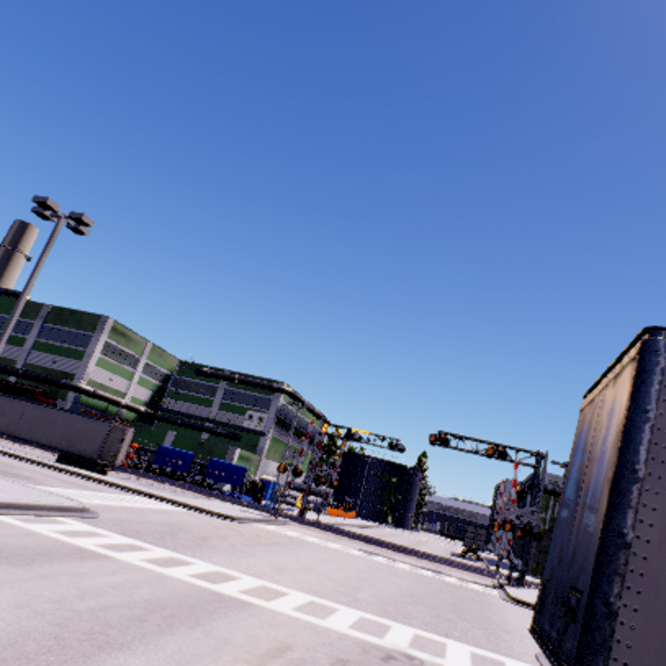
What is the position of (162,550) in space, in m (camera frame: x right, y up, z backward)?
(-4.92, -6.39, -15.61)

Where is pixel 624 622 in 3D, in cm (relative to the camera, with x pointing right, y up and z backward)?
(206, -205, -355)

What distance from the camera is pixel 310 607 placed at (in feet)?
42.4

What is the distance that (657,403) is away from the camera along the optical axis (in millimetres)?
3993

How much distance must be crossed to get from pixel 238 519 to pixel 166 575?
18.7m

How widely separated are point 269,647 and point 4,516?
965cm

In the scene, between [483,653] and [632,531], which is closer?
[632,531]

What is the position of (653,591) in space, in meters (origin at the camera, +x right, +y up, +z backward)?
(2.29, -1.85, -3.57)

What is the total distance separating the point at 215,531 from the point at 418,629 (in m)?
12.4

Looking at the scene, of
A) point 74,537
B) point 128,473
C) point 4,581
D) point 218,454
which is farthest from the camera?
point 218,454

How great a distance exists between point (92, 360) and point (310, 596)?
5182 cm

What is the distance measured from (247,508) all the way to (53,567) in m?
31.3

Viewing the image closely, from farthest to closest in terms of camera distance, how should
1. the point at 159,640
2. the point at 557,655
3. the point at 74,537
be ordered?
the point at 74,537, the point at 159,640, the point at 557,655

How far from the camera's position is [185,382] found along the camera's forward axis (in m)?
73.9

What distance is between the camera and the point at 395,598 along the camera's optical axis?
17.7m

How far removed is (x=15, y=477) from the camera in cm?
2454

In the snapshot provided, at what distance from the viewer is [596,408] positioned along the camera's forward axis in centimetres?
548

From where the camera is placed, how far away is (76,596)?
9.28 m

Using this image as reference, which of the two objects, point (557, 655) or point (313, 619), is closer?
point (557, 655)

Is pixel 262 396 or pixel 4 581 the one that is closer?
pixel 4 581

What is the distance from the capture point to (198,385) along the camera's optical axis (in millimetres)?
73266

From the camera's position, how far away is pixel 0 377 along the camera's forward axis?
61.1 metres

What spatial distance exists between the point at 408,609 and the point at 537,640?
12.4 meters
